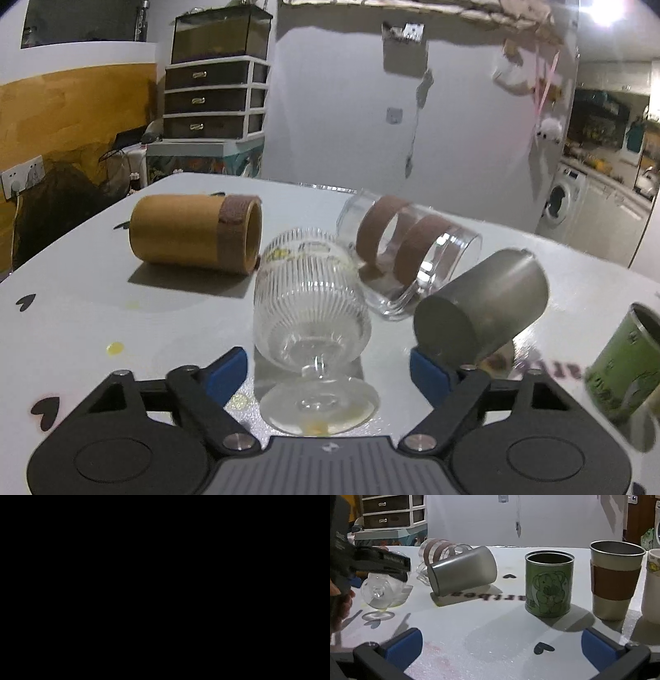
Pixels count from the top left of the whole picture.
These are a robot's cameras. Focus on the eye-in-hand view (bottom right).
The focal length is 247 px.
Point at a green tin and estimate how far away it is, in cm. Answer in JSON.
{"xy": [548, 584], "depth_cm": 33.5}
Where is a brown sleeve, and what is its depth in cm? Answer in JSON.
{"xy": [615, 581], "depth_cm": 30.2}
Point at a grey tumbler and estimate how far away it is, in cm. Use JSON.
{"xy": [466, 570], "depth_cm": 42.3}
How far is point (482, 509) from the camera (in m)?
1.33
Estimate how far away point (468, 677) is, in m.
0.24
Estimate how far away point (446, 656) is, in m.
0.27
